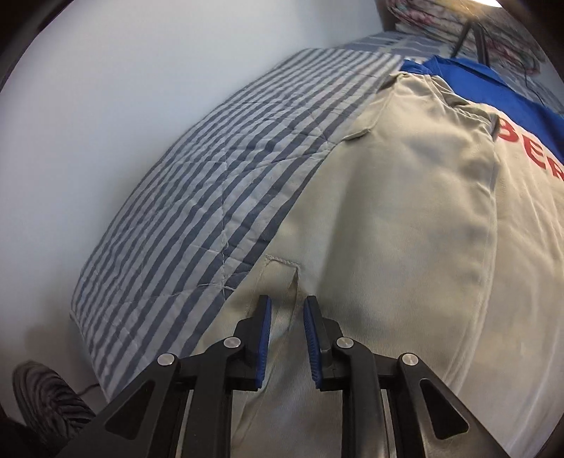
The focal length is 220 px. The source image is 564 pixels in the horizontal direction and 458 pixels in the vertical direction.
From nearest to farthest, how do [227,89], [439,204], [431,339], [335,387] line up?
[335,387]
[431,339]
[439,204]
[227,89]

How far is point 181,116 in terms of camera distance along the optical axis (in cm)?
30.2

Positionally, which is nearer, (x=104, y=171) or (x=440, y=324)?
(x=440, y=324)

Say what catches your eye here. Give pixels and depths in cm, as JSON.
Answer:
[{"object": "jacket", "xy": [388, 247], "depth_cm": 11.6}]

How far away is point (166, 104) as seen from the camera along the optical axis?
270 mm

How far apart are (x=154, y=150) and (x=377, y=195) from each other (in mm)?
352

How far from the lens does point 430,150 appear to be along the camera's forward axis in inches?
5.16

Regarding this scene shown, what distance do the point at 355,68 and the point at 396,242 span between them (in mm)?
310

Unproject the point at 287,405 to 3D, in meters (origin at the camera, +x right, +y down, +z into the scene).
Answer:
(0.003, 0.093, 0.099)

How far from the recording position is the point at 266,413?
0.331 ft

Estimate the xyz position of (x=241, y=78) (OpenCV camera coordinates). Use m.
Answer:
(-0.082, -0.329, 0.335)

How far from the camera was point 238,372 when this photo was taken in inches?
2.52

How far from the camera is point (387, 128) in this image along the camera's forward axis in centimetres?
15.3

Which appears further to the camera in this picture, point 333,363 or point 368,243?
point 368,243

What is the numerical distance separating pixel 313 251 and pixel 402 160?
99 mm

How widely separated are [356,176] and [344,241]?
2.06 inches

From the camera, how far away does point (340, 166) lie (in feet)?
0.503

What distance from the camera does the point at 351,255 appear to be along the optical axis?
0.121 metres
